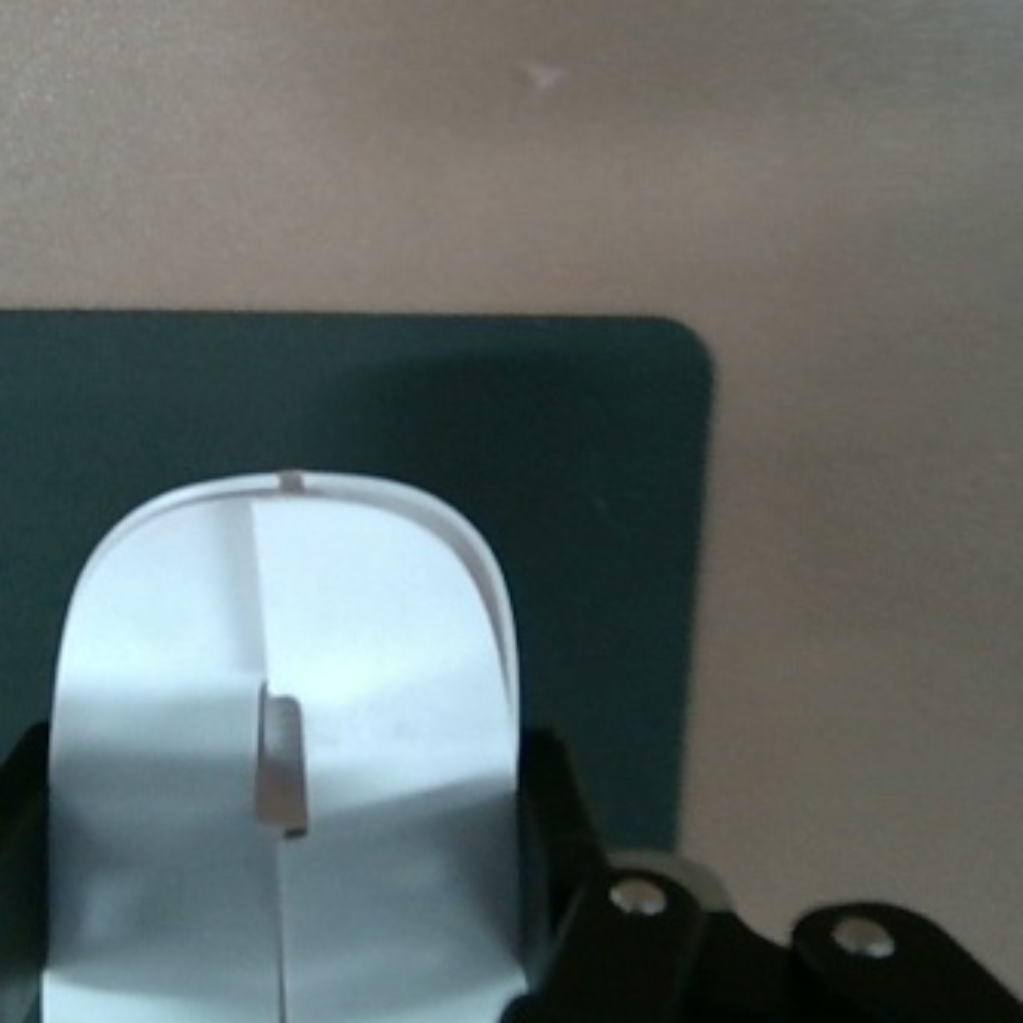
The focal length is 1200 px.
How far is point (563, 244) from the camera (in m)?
0.199
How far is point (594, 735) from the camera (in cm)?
21.9
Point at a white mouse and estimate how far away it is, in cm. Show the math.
Position in the image: (284, 726)
Endpoints: (53, 784), (514, 784)
Size in the image = 514 - 53 = 461 px
True size ≈ 5.4 cm
Distance = focal length × true size / size in the image = 1200 × 5.4 / 461 = 14.1 cm
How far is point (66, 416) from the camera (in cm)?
20.9
